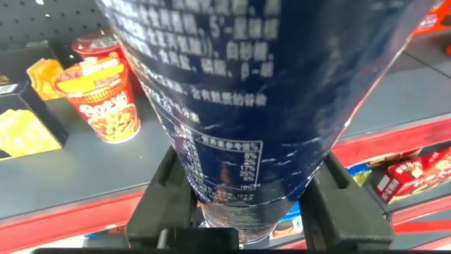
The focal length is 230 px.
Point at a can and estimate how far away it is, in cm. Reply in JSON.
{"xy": [93, 85], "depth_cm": 28.7}
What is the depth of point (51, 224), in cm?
28.3
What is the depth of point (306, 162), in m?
0.062
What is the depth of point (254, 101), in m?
0.042
